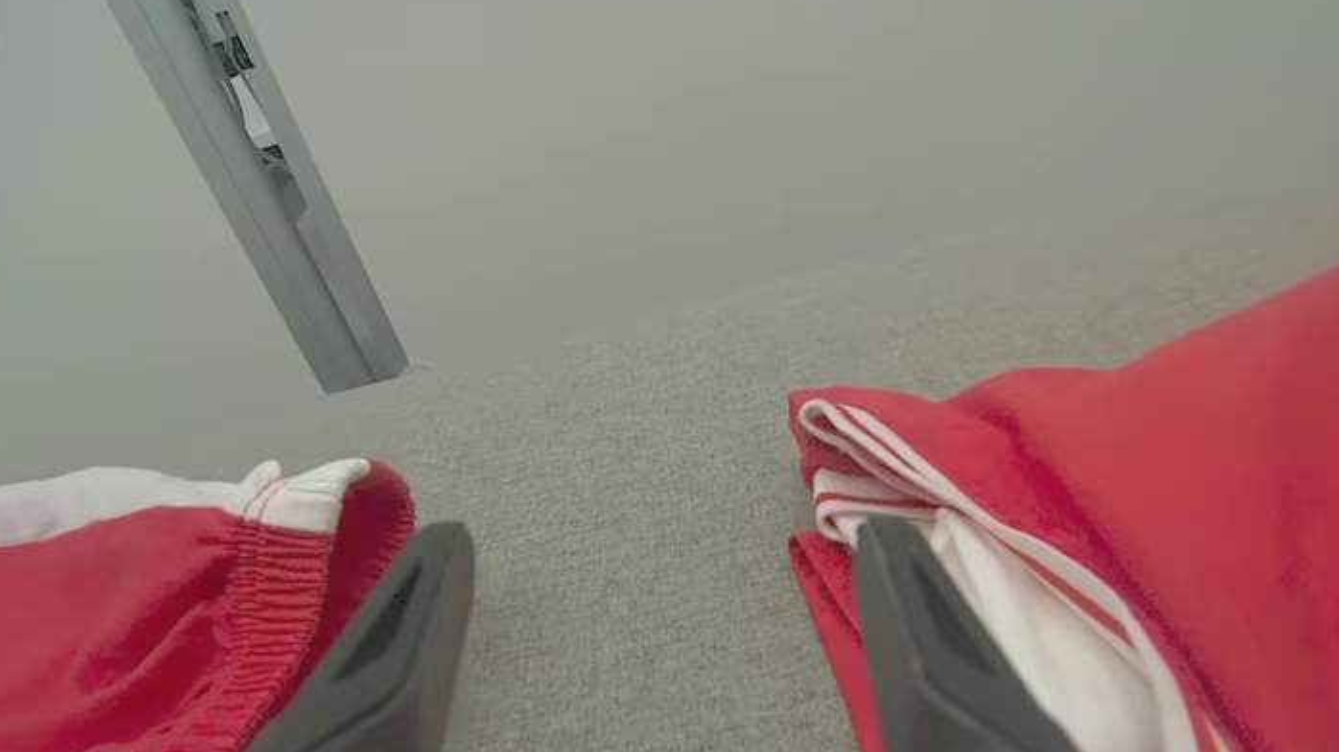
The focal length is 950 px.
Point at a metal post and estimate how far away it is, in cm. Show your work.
Pixel: (192, 60)
Opposite edges: (137, 54), (240, 2)
Apparent size = sqrt((240 - 137)^2 + (54 - 2)^2) = 115 px
Real size ≈ 7.3 cm
Distance = focal length * real size / apparent size = 950 * 7.3 / 115 = 60.3 cm
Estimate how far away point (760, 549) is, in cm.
23.2
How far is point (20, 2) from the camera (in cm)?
56.4
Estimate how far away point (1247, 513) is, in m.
0.162
